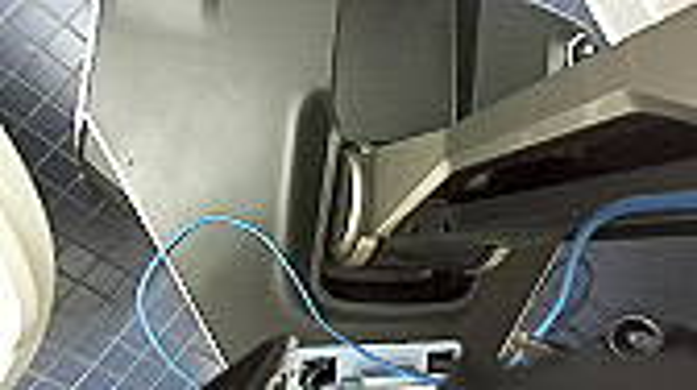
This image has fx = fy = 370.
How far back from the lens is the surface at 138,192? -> Around 0.340 m
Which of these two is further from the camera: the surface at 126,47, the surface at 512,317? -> The surface at 512,317
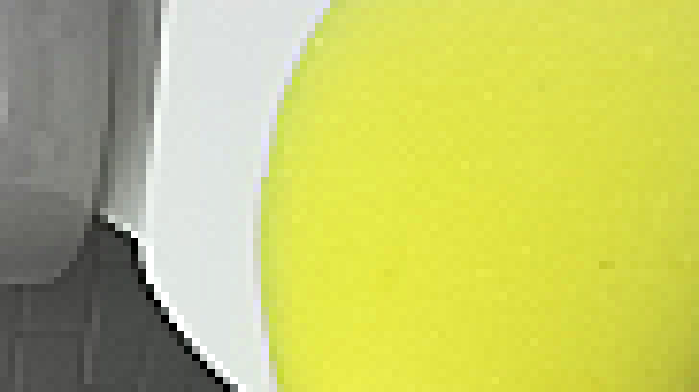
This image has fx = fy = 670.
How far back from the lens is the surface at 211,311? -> Around 0.451 m
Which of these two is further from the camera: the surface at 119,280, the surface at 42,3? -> The surface at 119,280
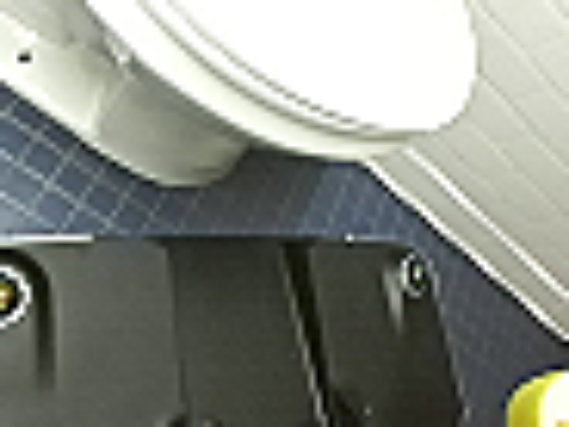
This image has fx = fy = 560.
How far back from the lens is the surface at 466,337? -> Around 1.269 m
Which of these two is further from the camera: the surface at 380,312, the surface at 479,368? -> The surface at 479,368
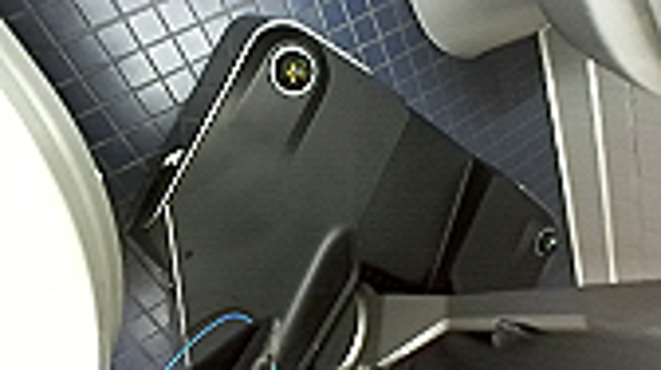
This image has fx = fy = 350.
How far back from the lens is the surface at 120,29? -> Around 0.568 m
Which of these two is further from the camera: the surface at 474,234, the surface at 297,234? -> The surface at 474,234
